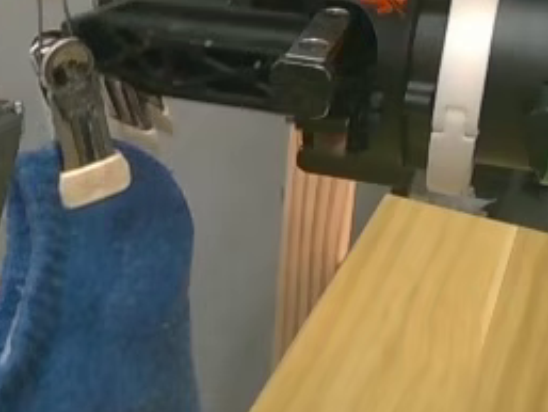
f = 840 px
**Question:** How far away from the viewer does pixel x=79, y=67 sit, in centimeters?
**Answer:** about 19.4 centimeters

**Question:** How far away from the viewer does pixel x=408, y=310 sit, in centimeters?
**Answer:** about 54.0 centimeters

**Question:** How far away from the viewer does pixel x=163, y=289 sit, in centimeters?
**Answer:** about 22.7 centimeters

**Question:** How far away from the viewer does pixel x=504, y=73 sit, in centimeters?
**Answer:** about 18.5 centimeters

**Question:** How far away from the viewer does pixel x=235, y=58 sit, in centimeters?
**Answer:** about 19.1 centimeters

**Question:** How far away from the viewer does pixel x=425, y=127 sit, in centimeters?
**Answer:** about 19.2 centimeters

